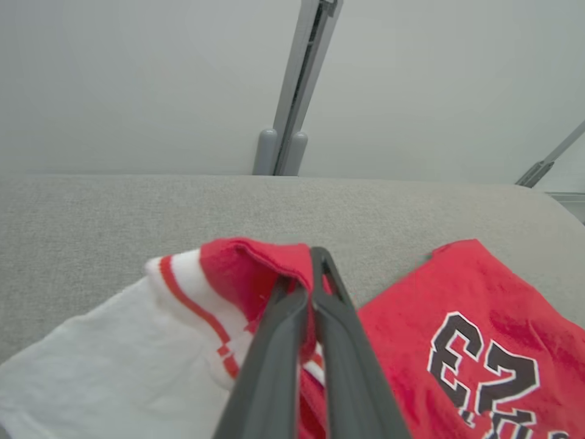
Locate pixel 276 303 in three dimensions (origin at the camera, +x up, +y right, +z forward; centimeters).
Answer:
(-2.3, -0.4, 8.0)

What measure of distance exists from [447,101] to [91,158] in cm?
79.5

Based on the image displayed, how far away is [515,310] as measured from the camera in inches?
9.89

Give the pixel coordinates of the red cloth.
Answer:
(244,268)

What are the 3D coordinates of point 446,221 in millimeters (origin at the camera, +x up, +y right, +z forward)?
(-3, 207, 382)

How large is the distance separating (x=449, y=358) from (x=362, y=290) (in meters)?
0.089

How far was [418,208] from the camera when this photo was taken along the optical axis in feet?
1.284

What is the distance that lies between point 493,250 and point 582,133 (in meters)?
0.979

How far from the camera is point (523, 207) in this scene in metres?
0.478

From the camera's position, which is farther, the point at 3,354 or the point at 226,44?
the point at 226,44

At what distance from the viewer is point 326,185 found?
1.283 feet

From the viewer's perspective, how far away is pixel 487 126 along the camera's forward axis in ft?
2.632

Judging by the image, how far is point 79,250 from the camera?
24.2 centimetres

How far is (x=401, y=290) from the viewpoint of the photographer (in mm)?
247

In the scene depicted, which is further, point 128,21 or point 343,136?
point 343,136

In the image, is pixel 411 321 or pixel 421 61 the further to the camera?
pixel 421 61

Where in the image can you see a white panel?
(111, 360)

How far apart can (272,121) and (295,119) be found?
5.1 centimetres

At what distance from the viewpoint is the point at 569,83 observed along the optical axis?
744 millimetres
